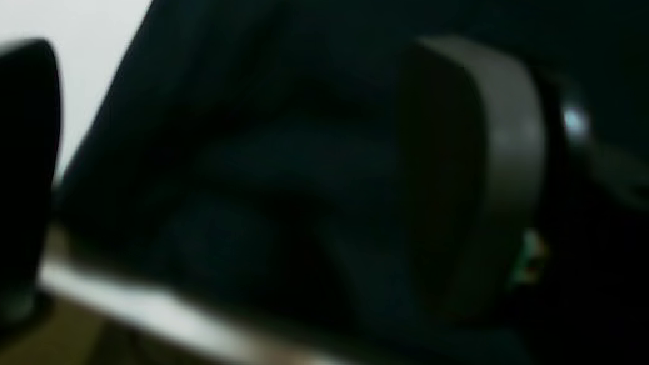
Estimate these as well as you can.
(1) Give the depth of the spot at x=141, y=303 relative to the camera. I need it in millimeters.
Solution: 166 millimeters
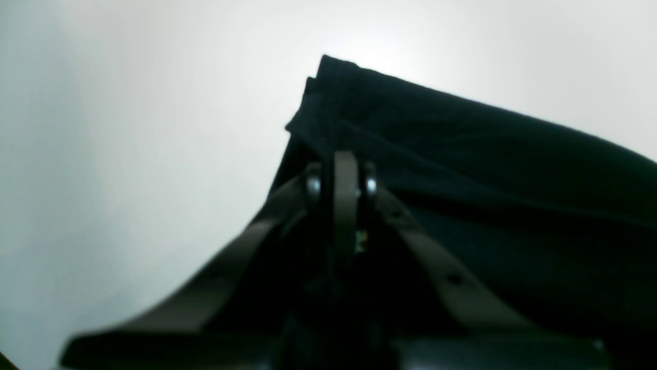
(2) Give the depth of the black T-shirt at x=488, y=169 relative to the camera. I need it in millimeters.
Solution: 153 millimeters
